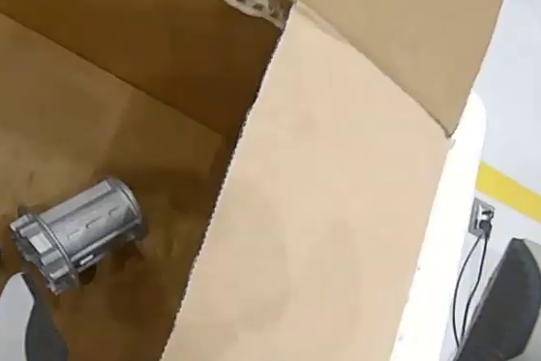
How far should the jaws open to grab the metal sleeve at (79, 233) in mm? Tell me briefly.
Best guess: 43 mm.
